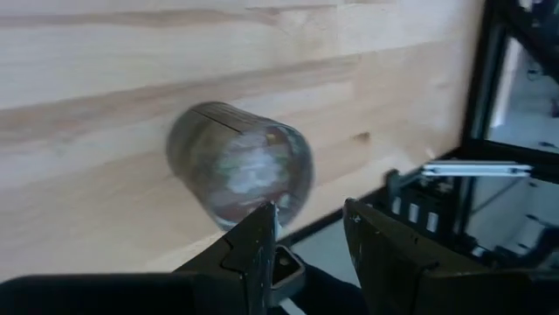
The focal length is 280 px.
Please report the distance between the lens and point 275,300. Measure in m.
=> 0.268 metres
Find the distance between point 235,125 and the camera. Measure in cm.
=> 17.3 centimetres
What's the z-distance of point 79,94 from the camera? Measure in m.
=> 0.183 metres
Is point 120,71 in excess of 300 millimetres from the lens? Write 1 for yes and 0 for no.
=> 0
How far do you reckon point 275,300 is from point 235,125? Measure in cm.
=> 18.3 centimetres
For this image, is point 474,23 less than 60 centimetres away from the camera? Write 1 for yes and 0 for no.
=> 1
